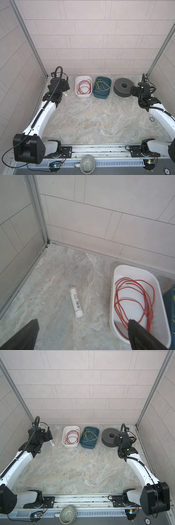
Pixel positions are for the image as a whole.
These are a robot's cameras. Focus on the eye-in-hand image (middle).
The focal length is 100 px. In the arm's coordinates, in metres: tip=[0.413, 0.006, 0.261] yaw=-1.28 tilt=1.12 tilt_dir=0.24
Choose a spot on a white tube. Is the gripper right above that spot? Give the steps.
White tube: pixel (75, 304)
Spot straight below the gripper: (73, 340)
Offset right in the image ≈ 0.003 m
Offset up in the image ≈ 0.092 m
Image right, in the arm's axes = (cos(yaw), sin(yaw)) = (cos(-1.28), sin(-1.28)) = (0.287, -0.958)
Image up, in the arm's axes = (-sin(yaw), cos(yaw)) = (0.958, 0.287)
Move = offset right × image right + offset up × image up = 0.003 × (0.287, -0.958) + 0.092 × (0.958, 0.287) = (0.089, 0.024) m
Target = tip + move = (0.413, 0.006) + (0.089, 0.024) = (0.502, 0.030) m
Distance to move = √(0.089² + 0.024²) = 0.092 m
Lined up (within 0.02 m)? 0.092 ≥ 0.02, so no
